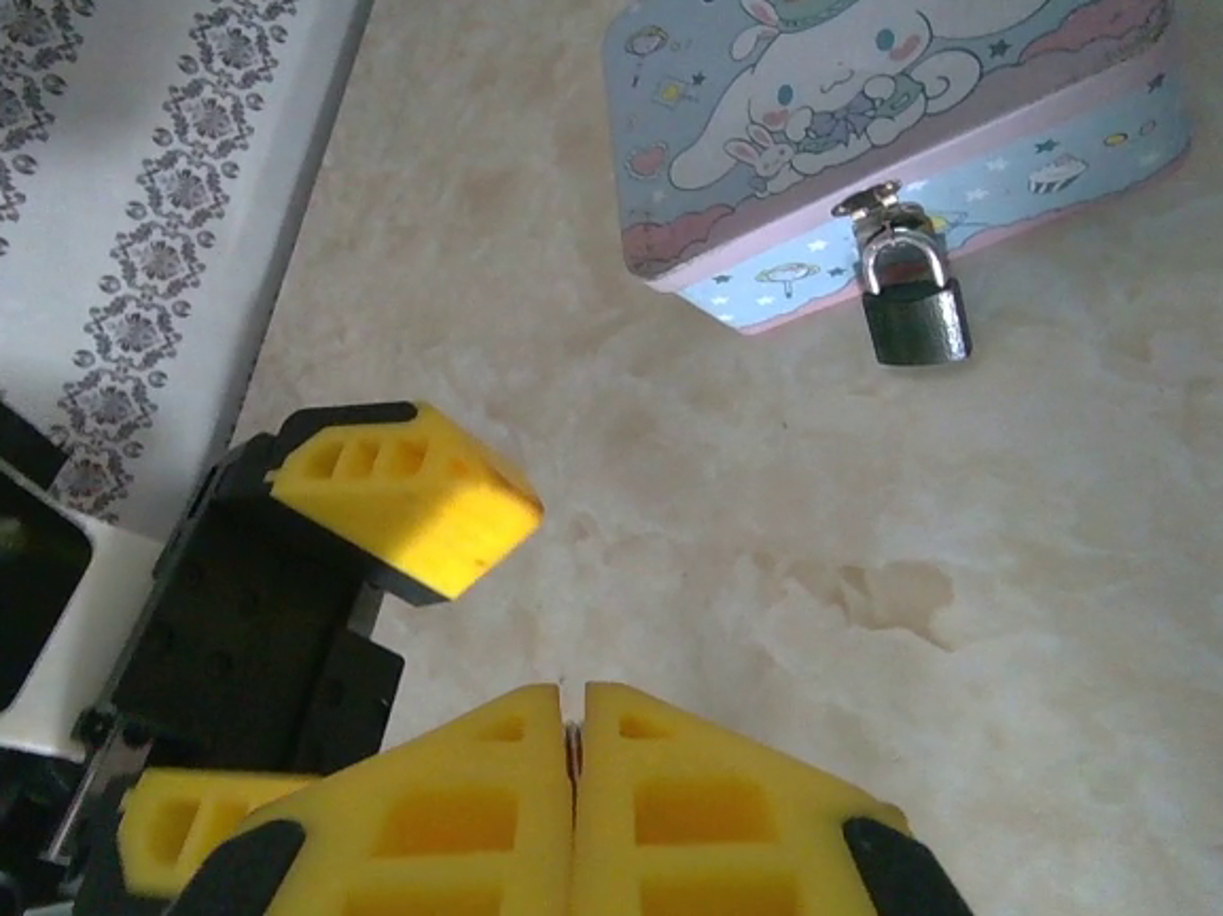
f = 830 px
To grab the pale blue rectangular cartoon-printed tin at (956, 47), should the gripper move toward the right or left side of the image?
right

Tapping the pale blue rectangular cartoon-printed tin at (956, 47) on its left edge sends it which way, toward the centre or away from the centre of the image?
away from the centre

